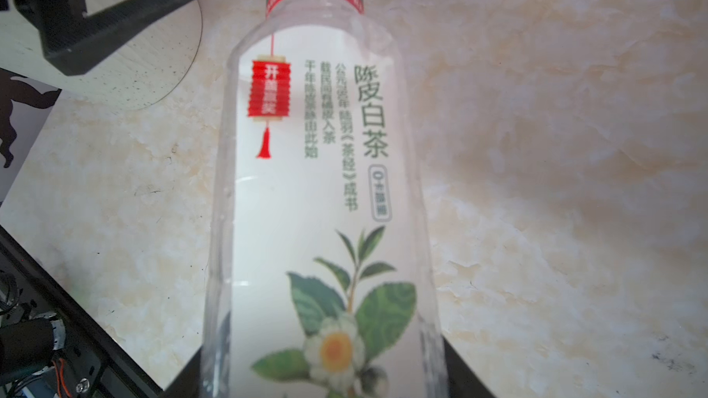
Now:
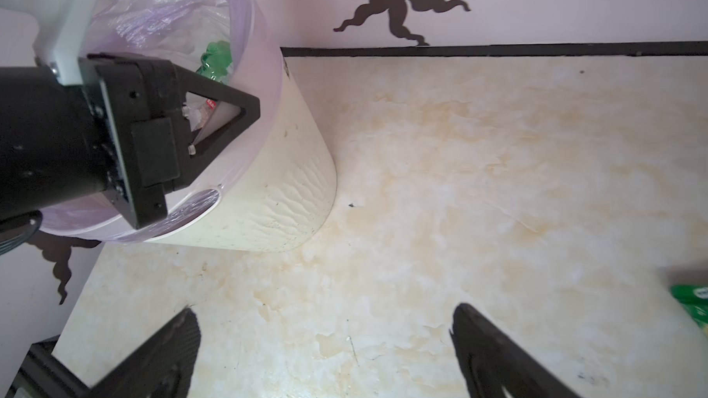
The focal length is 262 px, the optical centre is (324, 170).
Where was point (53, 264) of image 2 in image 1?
out of view
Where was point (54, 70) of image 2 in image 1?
moved
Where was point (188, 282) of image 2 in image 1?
[153, 163]
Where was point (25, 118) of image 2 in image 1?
moved
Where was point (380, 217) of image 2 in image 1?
[417, 118]
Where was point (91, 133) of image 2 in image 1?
moved
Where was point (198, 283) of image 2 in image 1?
[165, 166]
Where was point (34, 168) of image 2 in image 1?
moved
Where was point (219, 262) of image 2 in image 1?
[193, 146]
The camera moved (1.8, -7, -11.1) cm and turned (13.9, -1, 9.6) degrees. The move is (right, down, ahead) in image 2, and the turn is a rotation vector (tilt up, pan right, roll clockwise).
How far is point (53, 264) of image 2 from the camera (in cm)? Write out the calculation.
Same point in image 1: out of view, so can't triangulate
Depth by eye ~ 56.8 cm
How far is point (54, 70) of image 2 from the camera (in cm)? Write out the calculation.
Same point in image 1: it moved, so can't triangulate
Depth by eye ~ 10.9 cm
